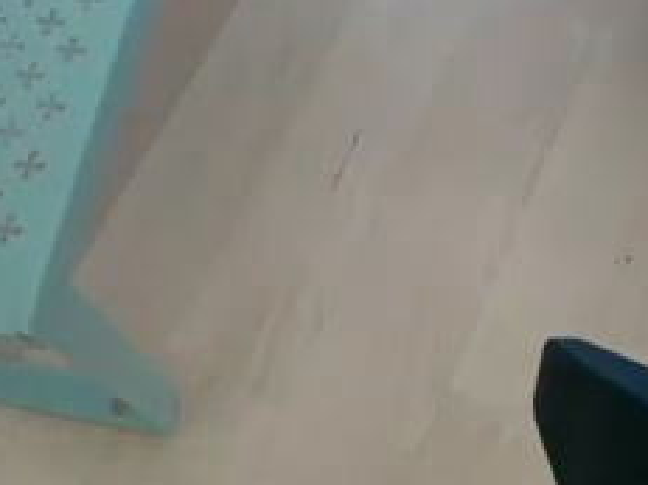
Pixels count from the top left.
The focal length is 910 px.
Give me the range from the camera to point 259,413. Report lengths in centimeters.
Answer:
~31.5 centimeters
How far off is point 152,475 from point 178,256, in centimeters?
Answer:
~8.2 centimeters
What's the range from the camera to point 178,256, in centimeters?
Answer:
~34.2 centimeters
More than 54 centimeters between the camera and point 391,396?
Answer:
no
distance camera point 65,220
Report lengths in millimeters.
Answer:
~196 millimeters
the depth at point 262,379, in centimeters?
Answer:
~32.0 centimeters
